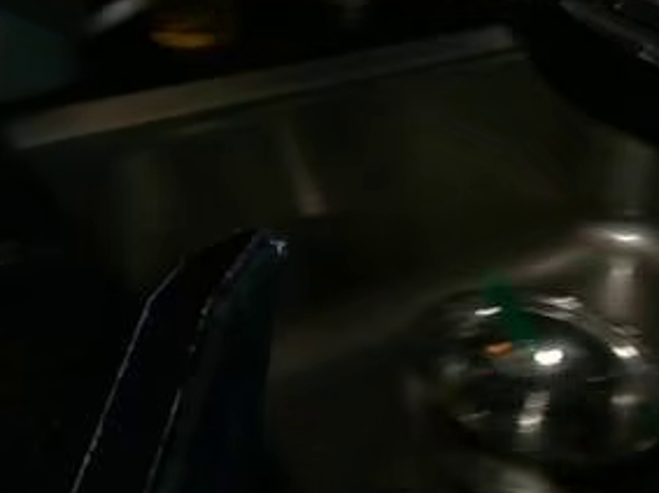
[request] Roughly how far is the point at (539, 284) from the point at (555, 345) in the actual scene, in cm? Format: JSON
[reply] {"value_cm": 10.9}
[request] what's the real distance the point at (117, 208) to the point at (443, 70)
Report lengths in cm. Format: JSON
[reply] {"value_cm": 22.9}
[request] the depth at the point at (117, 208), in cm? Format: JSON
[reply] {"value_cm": 53.7}
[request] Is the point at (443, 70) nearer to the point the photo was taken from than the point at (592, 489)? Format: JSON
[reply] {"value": false}
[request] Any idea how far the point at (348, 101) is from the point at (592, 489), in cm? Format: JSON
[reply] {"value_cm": 27.1}
